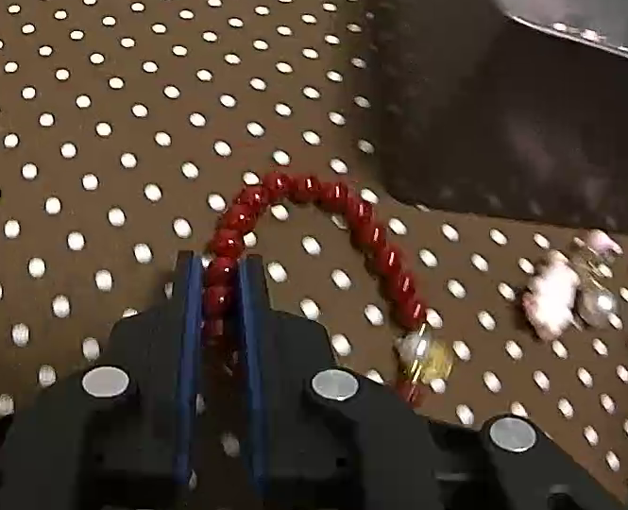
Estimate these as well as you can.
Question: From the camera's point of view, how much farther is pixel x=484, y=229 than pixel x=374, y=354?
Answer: about 26 millimeters

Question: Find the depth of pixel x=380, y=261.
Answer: about 148 millimeters

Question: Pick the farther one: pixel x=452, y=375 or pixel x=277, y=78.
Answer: pixel x=277, y=78

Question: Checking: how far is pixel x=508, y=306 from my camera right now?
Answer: about 156 millimeters

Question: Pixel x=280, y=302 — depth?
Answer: about 139 millimeters

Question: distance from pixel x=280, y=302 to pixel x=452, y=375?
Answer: about 48 millimeters

